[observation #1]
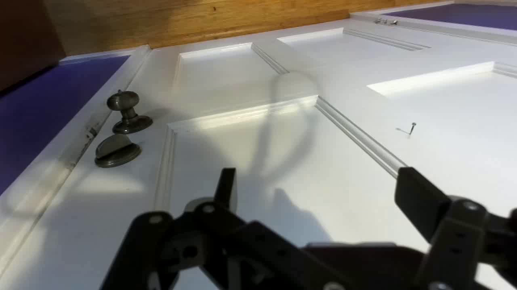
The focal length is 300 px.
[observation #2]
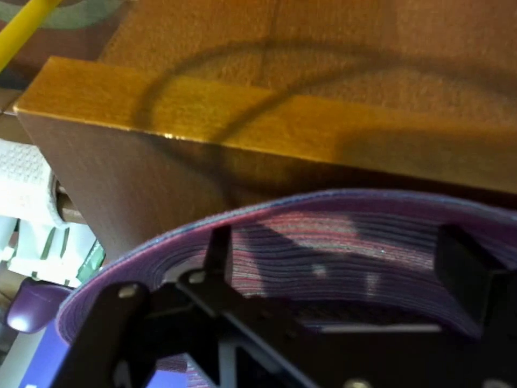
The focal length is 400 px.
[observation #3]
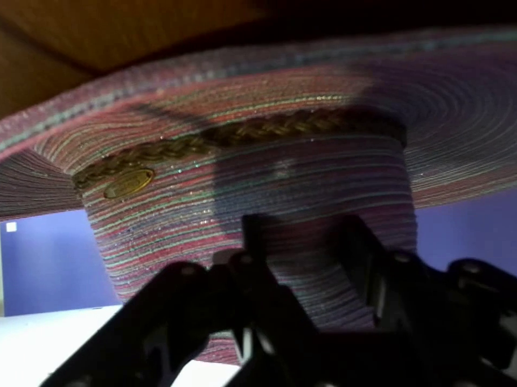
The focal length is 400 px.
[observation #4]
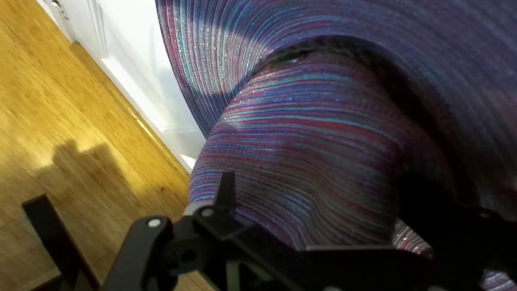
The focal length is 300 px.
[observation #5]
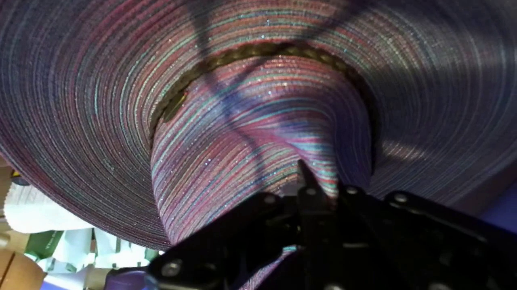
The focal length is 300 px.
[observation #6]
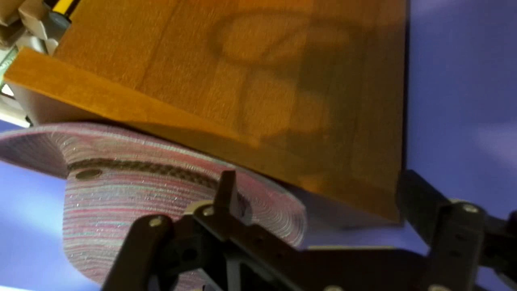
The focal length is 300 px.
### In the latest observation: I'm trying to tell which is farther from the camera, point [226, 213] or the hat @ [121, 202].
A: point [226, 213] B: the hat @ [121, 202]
B

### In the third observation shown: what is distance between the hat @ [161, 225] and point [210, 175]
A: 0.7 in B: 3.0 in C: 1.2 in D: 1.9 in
C

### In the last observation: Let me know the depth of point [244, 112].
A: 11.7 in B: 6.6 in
A

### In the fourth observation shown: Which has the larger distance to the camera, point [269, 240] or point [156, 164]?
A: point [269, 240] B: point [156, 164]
B

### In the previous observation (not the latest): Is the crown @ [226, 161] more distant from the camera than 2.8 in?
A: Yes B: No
A

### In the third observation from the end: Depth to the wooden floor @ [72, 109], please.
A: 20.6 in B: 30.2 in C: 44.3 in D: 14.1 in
C

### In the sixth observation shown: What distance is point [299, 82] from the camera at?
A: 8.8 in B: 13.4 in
B

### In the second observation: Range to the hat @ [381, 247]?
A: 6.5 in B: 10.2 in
A

